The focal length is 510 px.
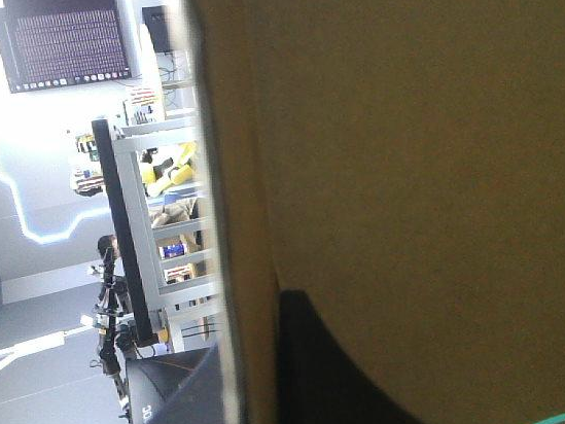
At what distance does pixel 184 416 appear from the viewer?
0.232 feet

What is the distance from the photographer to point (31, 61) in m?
3.930

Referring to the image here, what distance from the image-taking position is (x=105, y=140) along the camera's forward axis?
5.524ft

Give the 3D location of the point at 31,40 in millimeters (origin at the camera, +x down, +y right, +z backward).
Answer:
(-1330, -1943, -3890)

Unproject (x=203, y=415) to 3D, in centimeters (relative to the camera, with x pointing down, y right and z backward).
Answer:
(2.8, -1.1, -7.1)

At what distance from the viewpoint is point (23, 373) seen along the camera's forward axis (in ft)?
10.603

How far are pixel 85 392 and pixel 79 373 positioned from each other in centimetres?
21.2

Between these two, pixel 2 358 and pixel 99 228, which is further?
pixel 99 228

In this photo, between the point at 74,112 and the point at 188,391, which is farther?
the point at 74,112

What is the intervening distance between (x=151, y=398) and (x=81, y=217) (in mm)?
3149

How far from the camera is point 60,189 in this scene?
13.905ft

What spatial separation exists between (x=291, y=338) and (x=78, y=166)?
129.11 inches

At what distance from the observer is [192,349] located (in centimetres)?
188.6

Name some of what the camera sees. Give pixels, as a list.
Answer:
- box (408, 161)

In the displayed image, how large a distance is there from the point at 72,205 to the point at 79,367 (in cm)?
158.1

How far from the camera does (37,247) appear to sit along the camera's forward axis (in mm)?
4319

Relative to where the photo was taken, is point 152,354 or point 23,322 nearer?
point 152,354

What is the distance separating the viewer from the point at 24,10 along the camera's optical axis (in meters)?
3.815
